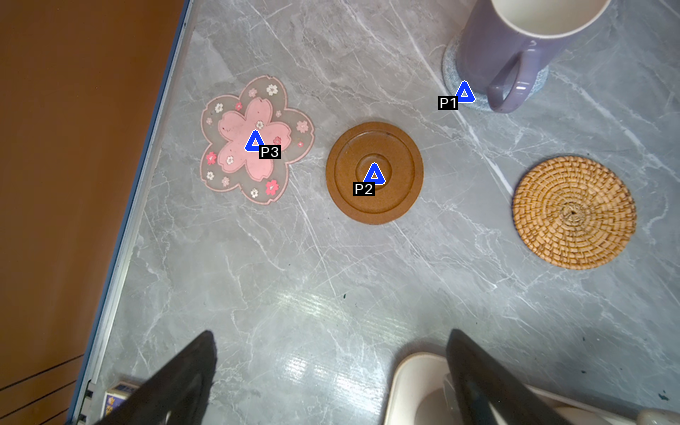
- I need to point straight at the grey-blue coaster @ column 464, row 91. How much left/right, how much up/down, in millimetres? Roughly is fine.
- Right by 154 millimeters, up by 77 millimeters
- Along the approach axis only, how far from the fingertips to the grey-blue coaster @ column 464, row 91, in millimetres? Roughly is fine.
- About 231 millimeters
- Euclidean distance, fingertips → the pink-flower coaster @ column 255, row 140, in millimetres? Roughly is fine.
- About 263 millimeters
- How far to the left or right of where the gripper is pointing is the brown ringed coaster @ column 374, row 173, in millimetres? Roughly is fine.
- Right by 52 millimeters
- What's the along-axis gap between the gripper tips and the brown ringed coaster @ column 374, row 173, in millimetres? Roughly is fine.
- About 199 millimeters
